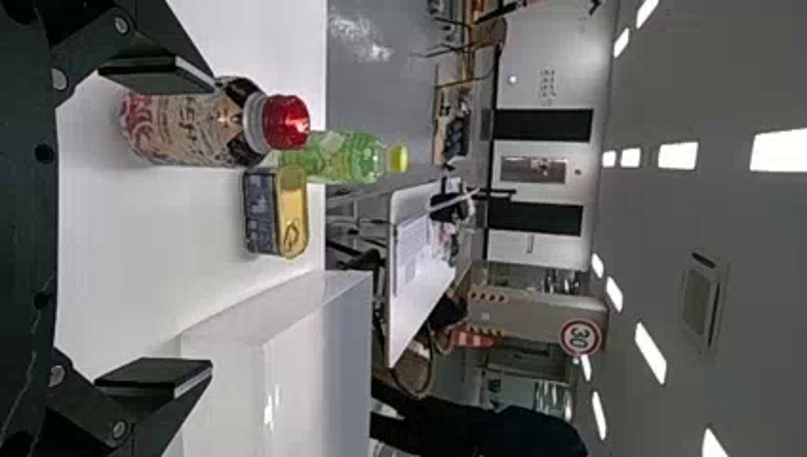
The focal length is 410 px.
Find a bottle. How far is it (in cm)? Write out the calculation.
Pixel: (219, 128)
Opposite edges: (120, 122), (309, 122)
Apparent size = 309 - 120 = 189 px
Actual size ≈ 13.2 cm
Depth = focal length · actual size / apparent size = 410 · 13.2 / 189 = 28.6 cm
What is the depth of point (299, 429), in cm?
58.9
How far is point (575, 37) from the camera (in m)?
6.79
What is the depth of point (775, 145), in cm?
276.4
